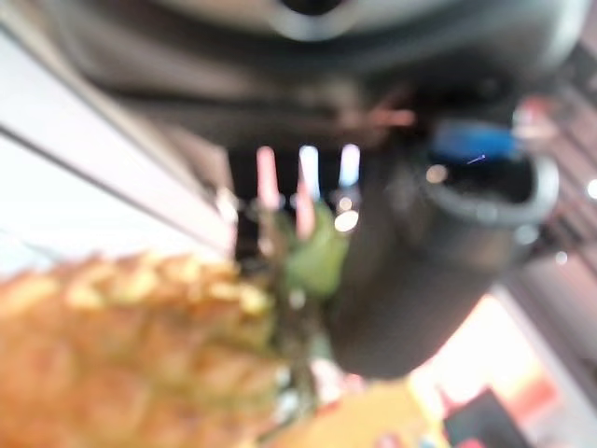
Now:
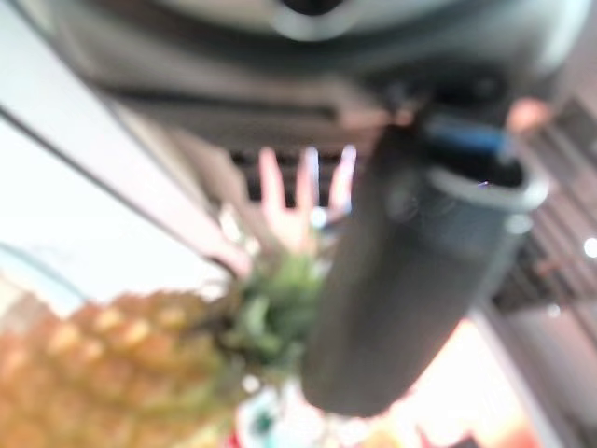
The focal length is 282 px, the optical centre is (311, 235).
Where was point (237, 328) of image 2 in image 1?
moved
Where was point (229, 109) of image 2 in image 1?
on the gripper
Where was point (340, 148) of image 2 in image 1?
on the gripper
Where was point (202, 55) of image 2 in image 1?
on the gripper
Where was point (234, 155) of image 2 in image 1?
on the gripper
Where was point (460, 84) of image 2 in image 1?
on the gripper
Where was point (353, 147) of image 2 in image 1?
on the gripper
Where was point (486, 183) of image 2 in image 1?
on the gripper
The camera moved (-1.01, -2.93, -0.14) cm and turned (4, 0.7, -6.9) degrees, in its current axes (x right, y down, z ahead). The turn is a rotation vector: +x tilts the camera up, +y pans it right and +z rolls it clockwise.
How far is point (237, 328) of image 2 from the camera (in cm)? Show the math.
In image 1: it moved, so can't triangulate
Depth ≈ 11.7 cm
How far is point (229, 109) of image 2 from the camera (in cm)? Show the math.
In image 1: it moves with the camera, so can't triangulate
Depth ≈ 5.4 cm
